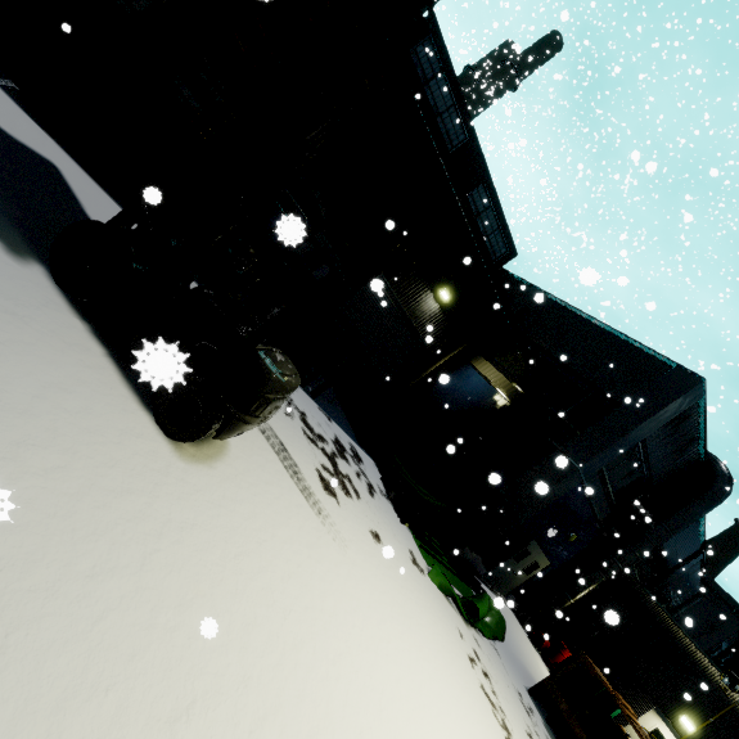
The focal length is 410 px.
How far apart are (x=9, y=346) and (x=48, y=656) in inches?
81.7

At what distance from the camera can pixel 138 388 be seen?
3.97 meters

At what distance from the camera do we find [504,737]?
22.1ft

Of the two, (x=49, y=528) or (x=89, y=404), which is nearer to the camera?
(x=49, y=528)

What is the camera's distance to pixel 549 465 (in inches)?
559

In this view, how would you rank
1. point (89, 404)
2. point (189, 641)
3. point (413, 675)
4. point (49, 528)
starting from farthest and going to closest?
point (413, 675)
point (89, 404)
point (189, 641)
point (49, 528)

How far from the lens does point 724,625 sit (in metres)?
40.4

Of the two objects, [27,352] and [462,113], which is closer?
[27,352]

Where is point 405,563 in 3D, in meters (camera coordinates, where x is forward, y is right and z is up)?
(8.17, 0.72, -3.86)

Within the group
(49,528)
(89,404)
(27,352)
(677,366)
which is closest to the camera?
(49,528)

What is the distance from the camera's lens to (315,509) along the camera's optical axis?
5910 millimetres

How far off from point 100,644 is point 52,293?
302cm

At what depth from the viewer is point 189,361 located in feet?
12.6

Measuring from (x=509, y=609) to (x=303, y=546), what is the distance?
16572mm

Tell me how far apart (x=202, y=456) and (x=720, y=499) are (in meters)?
21.1

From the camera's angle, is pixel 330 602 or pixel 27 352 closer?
pixel 27 352

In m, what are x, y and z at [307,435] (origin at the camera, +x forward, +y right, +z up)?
(7.94, -1.18, -1.27)

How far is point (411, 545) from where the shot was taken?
9.62 meters

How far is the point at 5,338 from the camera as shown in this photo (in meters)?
2.94

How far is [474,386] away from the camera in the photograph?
18448 millimetres

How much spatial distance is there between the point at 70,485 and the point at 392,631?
458 centimetres

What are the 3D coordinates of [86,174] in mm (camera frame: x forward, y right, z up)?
(6533, -4455, 3076)

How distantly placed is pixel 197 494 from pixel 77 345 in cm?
165
